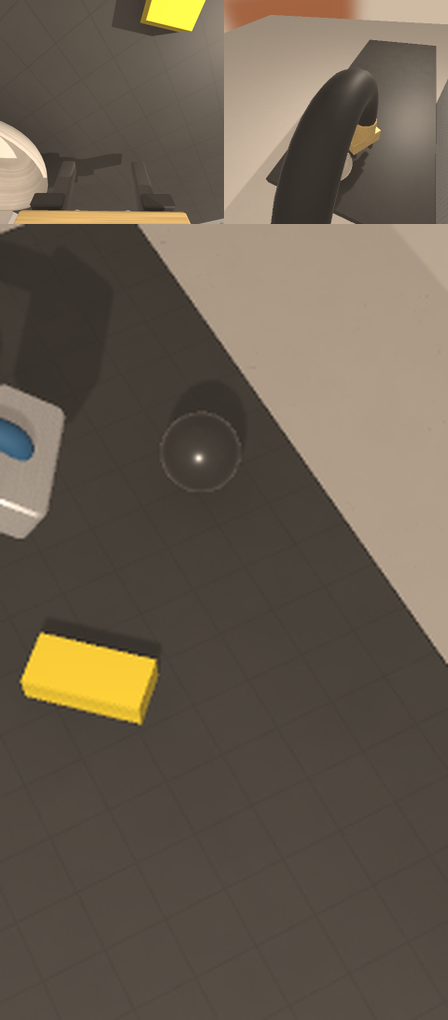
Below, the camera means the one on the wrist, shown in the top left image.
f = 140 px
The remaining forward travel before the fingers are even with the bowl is 1.4 cm.
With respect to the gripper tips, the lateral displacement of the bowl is 11.4 cm to the left.
